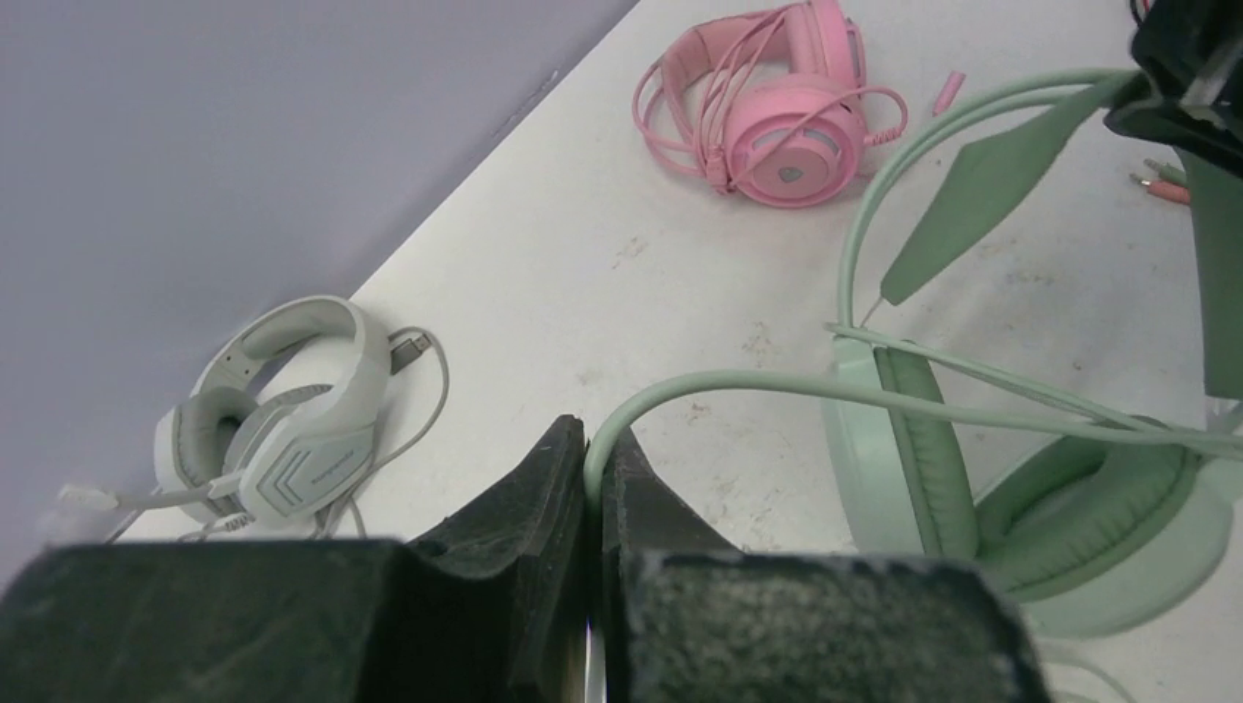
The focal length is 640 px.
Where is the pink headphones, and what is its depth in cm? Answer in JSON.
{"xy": [774, 139], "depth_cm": 44.4}
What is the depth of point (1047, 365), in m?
0.415
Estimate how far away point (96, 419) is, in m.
0.537
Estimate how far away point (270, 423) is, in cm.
47.1
